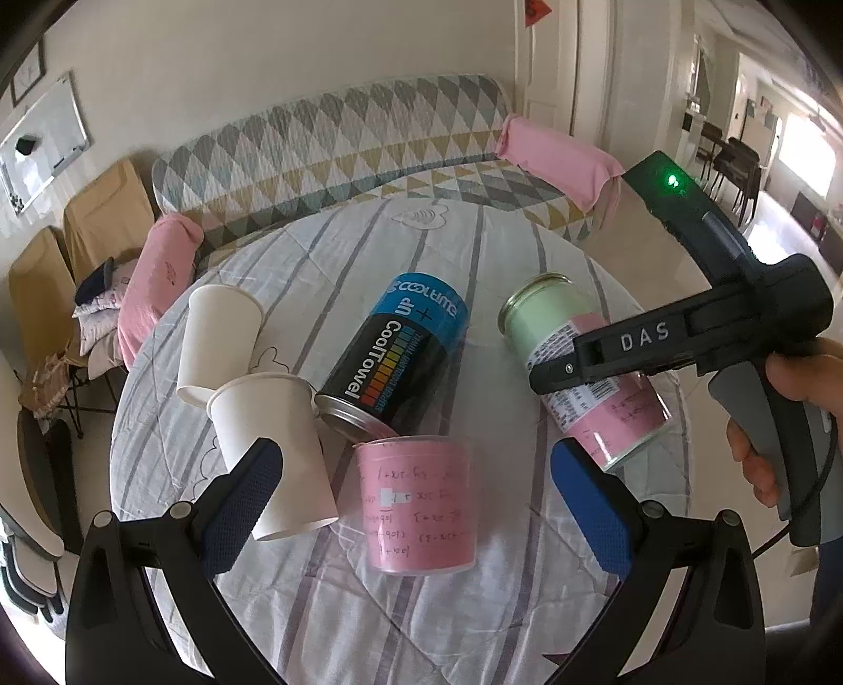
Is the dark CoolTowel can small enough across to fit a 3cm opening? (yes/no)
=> No.
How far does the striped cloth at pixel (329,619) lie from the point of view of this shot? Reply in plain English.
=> 13.8cm or so.
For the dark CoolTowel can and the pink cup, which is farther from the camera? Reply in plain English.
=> I think the dark CoolTowel can.
